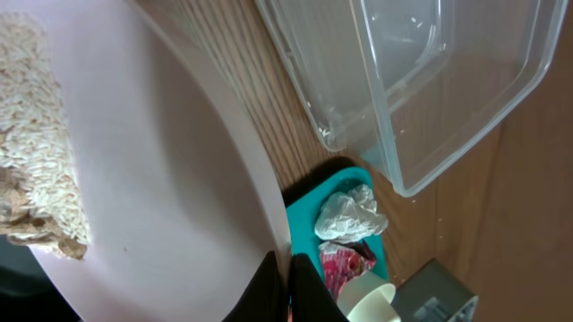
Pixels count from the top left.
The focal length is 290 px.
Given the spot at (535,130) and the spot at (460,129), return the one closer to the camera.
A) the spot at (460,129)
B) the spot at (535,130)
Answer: A
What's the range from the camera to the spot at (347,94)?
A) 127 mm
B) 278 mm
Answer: B
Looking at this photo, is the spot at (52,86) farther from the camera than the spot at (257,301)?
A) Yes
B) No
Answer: A
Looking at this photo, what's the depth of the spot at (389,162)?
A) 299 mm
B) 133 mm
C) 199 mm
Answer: C
